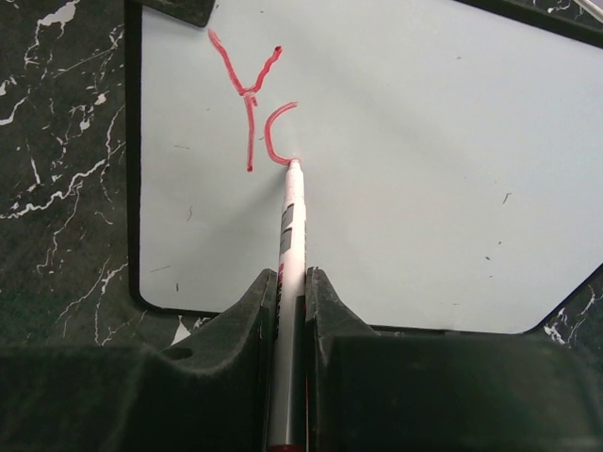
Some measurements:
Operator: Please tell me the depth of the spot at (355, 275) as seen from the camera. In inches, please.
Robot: It's roughly 10.1 inches from the lens.
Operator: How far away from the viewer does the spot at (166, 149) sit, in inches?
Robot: I'd say 7.3 inches.
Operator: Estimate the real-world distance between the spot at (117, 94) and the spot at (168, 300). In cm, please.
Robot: They're about 15.4 centimeters apart.
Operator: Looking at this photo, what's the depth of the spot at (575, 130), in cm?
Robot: Looks like 18.7 centimeters.
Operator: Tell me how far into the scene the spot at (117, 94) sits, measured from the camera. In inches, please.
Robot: Depth: 11.7 inches.
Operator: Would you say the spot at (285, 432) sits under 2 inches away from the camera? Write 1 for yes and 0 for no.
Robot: 0
